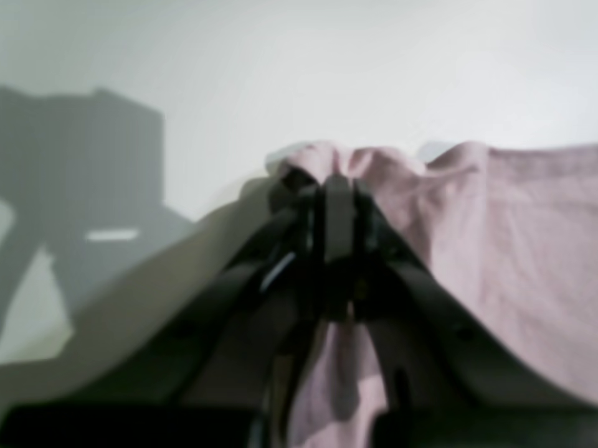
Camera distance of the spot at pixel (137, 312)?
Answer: ~131 mm
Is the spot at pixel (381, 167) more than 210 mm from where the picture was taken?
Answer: no
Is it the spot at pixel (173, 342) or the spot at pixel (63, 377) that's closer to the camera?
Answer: the spot at pixel (173, 342)
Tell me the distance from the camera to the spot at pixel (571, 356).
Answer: ~141 mm
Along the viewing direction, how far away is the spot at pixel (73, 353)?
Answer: ~128 mm
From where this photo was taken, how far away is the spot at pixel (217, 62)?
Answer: ~141 mm
